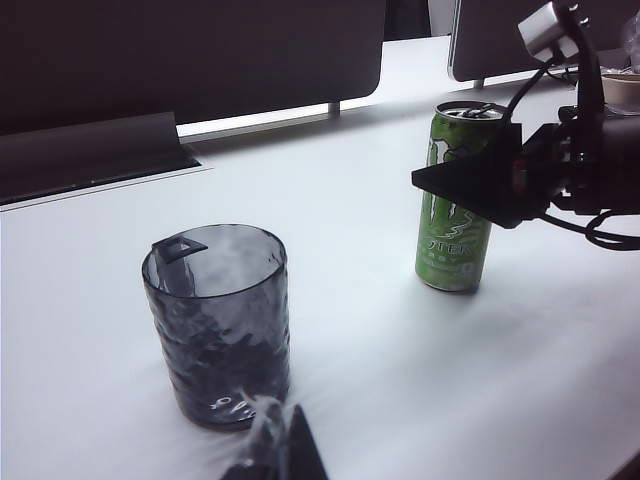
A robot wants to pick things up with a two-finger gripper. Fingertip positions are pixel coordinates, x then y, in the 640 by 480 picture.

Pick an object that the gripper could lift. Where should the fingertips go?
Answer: [[137, 313], [297, 285]]

